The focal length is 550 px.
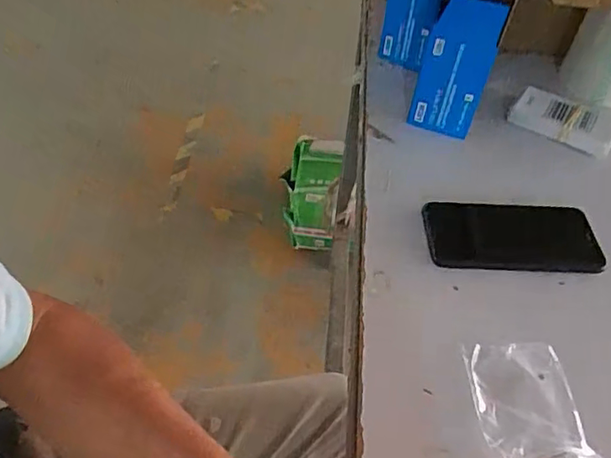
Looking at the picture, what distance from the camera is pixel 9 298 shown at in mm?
341

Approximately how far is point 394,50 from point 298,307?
0.75m

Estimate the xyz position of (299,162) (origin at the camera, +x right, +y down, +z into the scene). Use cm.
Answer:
(-2.0, -19.2, 159.5)

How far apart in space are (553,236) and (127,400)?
0.42 metres

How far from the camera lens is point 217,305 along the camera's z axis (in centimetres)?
151.6

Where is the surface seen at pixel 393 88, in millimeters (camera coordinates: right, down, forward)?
(131, -212, 845)

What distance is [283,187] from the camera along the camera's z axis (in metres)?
1.64

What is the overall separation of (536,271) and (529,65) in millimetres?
366

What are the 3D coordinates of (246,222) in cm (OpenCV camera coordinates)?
(-17.9, -1.9, 164.7)

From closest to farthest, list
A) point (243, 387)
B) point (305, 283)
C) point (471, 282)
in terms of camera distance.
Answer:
point (471, 282)
point (243, 387)
point (305, 283)

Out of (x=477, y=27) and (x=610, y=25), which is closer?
(x=477, y=27)

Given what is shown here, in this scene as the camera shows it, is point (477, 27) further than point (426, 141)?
No

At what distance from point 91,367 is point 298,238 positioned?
117.4 cm

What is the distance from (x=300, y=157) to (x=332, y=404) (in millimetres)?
1032

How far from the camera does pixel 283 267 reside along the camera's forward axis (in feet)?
4.97

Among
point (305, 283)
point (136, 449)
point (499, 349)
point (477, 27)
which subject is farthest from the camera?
point (305, 283)

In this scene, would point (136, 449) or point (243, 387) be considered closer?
point (136, 449)

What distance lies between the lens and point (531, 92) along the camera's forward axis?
28.03 inches

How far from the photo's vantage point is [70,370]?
0.35 m

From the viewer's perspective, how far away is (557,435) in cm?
40.4

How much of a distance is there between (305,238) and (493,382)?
1057mm

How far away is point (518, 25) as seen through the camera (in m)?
0.72

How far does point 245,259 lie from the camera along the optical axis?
1.61m
